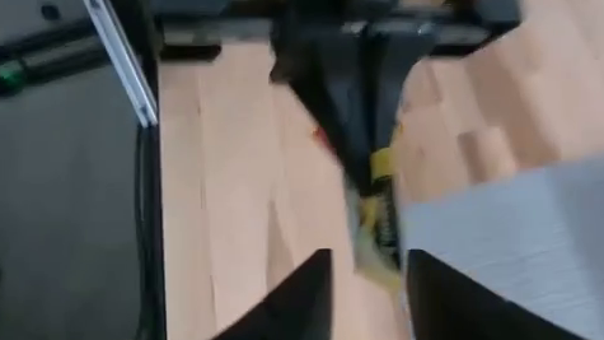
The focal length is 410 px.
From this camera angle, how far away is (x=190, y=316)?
398mm

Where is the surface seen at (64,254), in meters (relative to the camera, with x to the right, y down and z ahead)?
(-0.837, 0.299, 1.514)

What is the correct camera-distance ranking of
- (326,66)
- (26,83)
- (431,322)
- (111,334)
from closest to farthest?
(431,322) < (326,66) < (26,83) < (111,334)

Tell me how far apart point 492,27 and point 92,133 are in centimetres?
174.9

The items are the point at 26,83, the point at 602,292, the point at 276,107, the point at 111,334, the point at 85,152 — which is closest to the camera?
the point at 602,292

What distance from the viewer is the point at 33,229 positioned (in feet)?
5.229

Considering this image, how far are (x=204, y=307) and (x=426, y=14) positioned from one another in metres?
0.324

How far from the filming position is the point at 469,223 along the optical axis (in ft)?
1.185

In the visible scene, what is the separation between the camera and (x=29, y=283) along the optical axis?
4.939 feet

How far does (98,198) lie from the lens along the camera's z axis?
1.568 metres

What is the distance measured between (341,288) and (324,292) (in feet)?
0.995

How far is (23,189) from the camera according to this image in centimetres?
168.6

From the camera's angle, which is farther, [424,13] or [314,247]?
[314,247]

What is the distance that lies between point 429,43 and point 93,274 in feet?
5.005

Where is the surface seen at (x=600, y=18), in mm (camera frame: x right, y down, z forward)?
(306, -156, 404)

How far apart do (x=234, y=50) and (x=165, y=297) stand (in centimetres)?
29.3

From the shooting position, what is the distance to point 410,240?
14.58 inches

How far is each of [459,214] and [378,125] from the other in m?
0.211

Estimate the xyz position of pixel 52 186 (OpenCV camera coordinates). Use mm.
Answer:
(-946, 66, 1651)

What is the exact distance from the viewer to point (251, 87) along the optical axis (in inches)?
19.17

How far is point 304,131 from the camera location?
44.5cm

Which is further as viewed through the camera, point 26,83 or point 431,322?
point 26,83

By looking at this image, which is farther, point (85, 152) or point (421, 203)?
point (85, 152)
